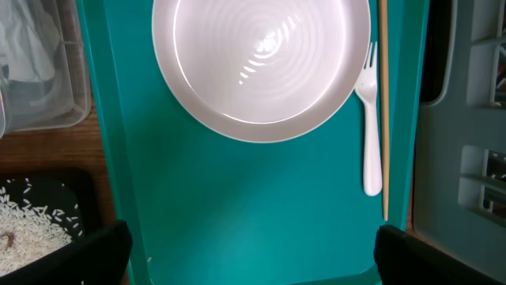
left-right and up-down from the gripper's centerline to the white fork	4.4 inches right and 0.4 inches up
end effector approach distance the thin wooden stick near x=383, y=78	7.3 inches
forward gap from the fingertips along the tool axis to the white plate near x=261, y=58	6.9 inches
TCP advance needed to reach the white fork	7.1 inches
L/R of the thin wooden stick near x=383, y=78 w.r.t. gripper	right
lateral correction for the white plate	0.3 inches right
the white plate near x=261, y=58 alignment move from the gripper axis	0.3 inches right and 1.5 inches up
